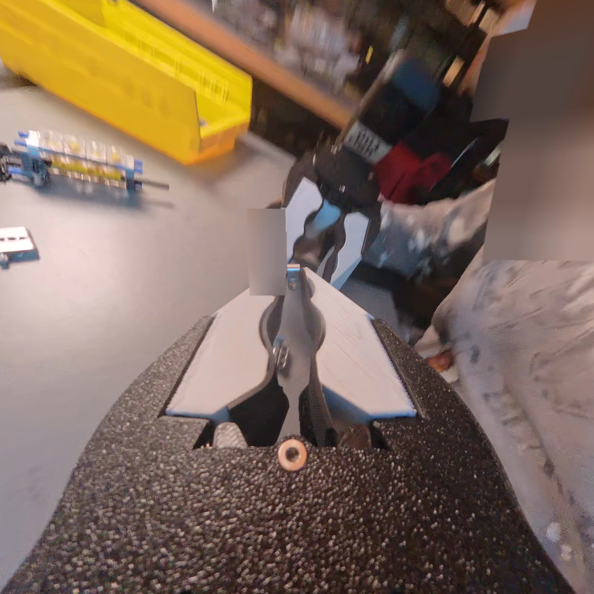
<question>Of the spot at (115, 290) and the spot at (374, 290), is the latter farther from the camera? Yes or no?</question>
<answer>Yes.</answer>
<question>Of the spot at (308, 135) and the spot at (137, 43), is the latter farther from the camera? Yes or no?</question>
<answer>No.</answer>
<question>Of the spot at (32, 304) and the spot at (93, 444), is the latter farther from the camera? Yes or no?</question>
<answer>No.</answer>
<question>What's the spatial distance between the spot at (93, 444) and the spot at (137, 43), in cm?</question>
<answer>Approx. 66.4 centimeters.</answer>
